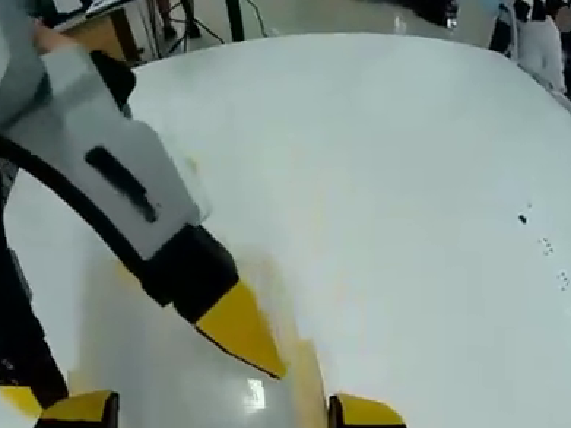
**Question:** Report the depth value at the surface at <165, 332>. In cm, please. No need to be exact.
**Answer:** roughly 19 cm

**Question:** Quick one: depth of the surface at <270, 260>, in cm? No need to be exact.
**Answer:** roughly 23 cm

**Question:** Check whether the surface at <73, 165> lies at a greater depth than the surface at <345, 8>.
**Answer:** no

